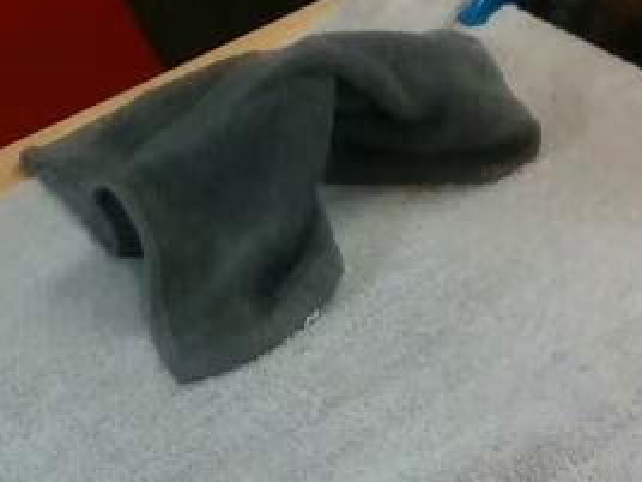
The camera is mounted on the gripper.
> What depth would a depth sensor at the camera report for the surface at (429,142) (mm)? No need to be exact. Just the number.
734
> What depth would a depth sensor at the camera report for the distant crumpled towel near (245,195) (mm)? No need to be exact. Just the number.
688
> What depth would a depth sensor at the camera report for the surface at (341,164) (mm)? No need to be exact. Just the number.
723
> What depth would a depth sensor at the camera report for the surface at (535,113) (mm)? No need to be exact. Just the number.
756
